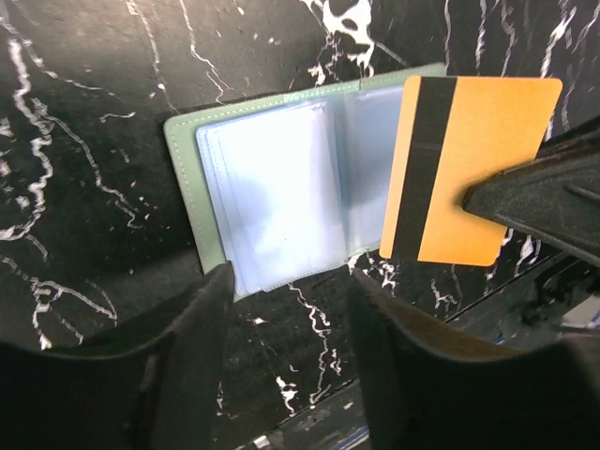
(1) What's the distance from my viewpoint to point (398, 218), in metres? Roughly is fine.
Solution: 0.16 metres
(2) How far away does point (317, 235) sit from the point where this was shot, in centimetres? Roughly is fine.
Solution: 21 centimetres
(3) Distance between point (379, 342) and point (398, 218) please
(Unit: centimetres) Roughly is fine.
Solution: 9 centimetres
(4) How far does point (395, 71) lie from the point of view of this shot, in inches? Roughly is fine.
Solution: 8 inches
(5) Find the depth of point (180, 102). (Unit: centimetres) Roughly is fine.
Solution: 16 centimetres
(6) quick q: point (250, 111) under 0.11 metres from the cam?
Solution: No
